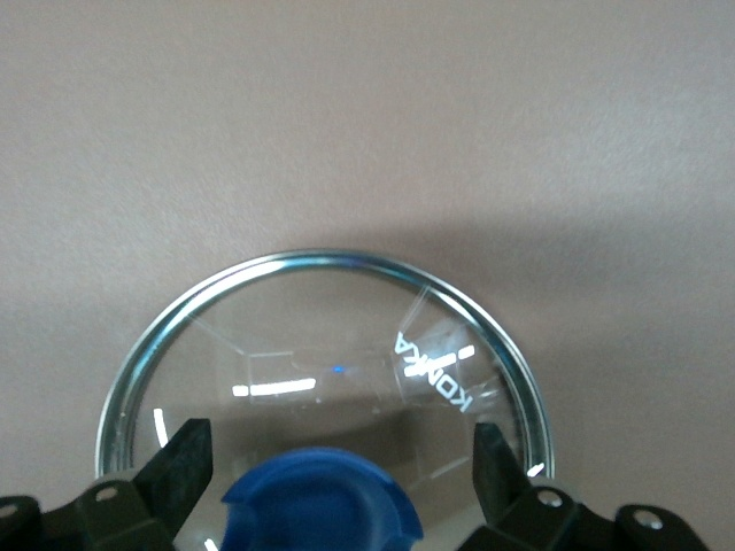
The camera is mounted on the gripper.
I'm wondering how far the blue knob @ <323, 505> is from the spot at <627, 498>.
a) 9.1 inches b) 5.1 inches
b)
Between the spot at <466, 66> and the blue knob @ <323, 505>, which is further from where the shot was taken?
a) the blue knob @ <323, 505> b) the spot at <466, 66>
b)
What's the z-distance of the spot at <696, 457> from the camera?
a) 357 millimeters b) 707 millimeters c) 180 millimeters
c)
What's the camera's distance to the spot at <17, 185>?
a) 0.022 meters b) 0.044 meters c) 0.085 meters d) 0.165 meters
d)
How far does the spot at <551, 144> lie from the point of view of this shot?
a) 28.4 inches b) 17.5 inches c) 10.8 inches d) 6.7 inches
d)
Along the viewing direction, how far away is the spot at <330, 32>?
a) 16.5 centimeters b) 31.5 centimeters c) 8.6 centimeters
a)
